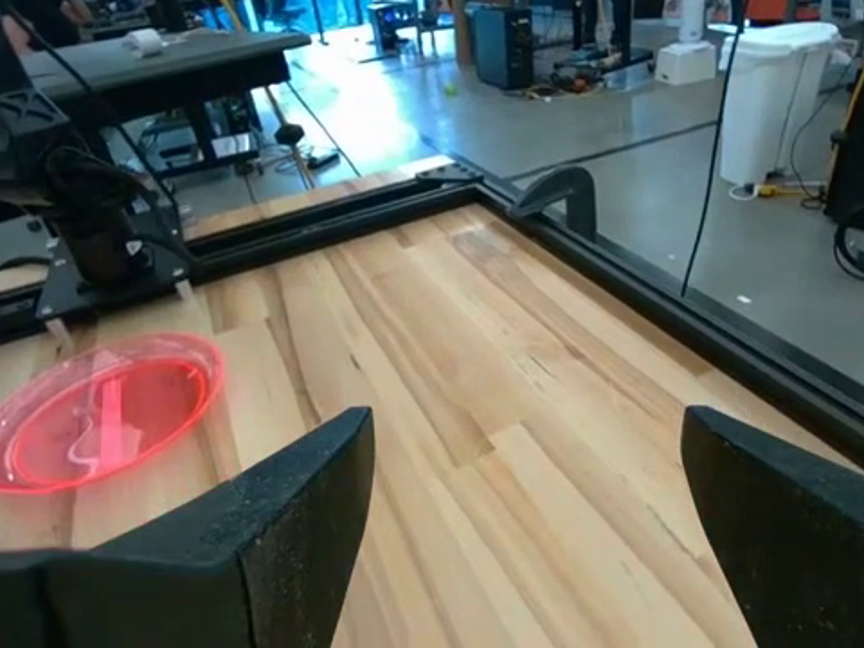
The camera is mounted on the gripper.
gripper to the translucent red plate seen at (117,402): go left or go right? Answer in JSON.
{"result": "left"}

What's the along-axis gap between the gripper tips and the translucent red plate? Measure in cm. Roughly is fine. Answer in JSON.
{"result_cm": 27}

